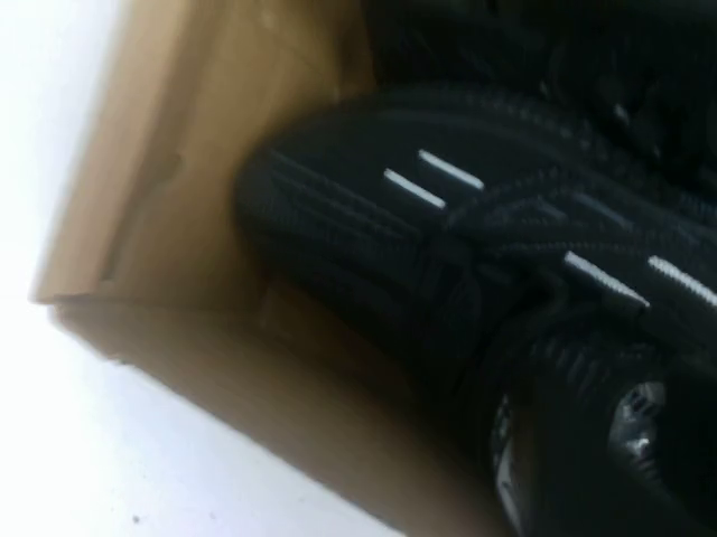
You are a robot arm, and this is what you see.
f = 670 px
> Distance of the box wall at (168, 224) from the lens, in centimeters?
It's about 24.9cm away.
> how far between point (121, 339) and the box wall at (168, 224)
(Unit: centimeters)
4.8cm
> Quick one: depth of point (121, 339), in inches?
Depth: 8.9in.
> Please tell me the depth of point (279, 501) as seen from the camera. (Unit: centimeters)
32.7cm.
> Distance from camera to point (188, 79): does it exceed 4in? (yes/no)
Yes
